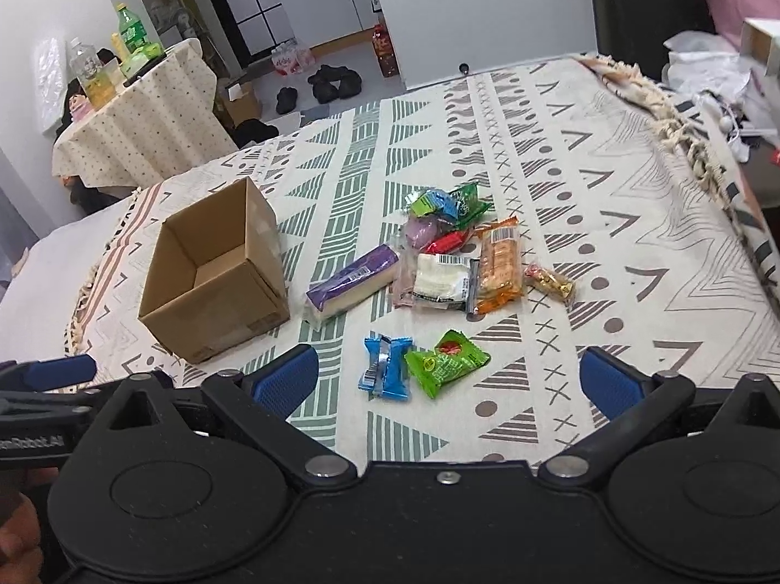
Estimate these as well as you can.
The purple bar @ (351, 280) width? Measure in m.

Close to 0.042 m.

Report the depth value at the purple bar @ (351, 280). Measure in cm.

About 41.5 cm.

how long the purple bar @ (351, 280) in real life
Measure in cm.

That's around 11.2 cm.

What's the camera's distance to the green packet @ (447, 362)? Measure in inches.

I'd estimate 13.3 in.

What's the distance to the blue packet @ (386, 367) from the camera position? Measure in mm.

The blue packet @ (386, 367) sits about 346 mm away.

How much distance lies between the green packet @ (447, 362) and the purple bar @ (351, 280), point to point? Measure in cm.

Best guess: 14.2 cm.

